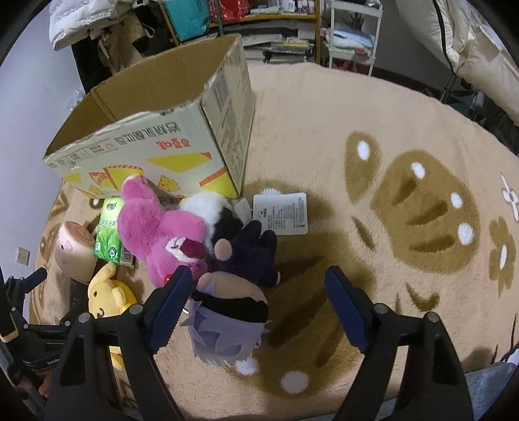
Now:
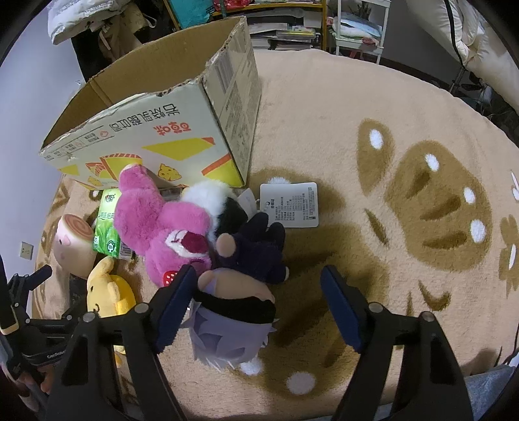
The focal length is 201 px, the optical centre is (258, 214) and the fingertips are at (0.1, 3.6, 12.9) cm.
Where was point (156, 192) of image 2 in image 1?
[156, 201]
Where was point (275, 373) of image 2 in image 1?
[269, 373]
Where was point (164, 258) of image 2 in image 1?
[165, 262]
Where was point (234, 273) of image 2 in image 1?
[231, 275]
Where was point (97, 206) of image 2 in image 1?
[97, 214]
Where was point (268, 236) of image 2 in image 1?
[261, 242]
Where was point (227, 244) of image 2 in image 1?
[224, 248]
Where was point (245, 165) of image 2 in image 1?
[239, 177]
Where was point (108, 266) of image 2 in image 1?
[111, 272]
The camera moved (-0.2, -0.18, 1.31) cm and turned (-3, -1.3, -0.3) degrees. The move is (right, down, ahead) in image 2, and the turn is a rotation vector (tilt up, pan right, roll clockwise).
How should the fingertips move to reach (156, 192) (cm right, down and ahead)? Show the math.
Match in image 1: (156, 201)
Lens distortion: too large to triangulate
Depth ≈ 13.7 cm
Right of the camera ≈ -7.8 cm
Down from the camera ≈ -1.7 cm
Offset = (right, down, depth) − fingertips = (-7.8, -1.7, 13.7) − (0.1, 3.6, 12.9) = (-7.9, -5.3, 0.8) cm
Between the fingers? no
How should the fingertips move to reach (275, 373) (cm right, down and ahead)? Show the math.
Match in image 1: (269, 373)
Lens distortion: noticeable, but triangulation still works here
With the camera's turn undone = (269, 373) rotated by (3, 1.3, 0.3) degrees = (272, 357)
Shift in y = 357 − 373 = -16 px
Pixels from centre = 357 − 214 = 143 px
Depth = (focal length × move down − pixels from centre × move ahead) / shift = (201 × (-0.18) − 143 × 1.31) / (-16) = (-36.18 − 187.33) / (-16) = -223.51 / (-16) = 14.0 cm
Right of the camera ≈ 1.5 cm
Down from the camera ≈ 14.6 cm
Offset = (right, down, depth) − fingertips = (1.5, 14.6, 14.0) − (0.1, 3.6, 12.9) = (1.4, 11.0, 1.1) cm
Between the fingers? no
